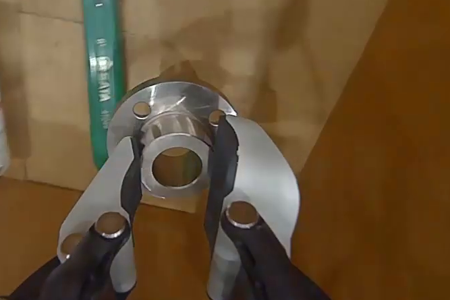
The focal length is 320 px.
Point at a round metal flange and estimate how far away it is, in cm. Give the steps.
Position in the image: (175, 133)
Opposite edges: (145, 188), (187, 81)
Size in the image = sqrt((187 - 145)^2 + (188 - 81)^2) = 115 px
Physical size: about 4.5 cm
Depth = focal length * physical size / size in the image = 320 * 4.5 / 115 = 12.5 cm
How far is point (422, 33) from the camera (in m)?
0.124
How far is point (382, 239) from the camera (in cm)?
12.6
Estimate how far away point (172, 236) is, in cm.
21.1
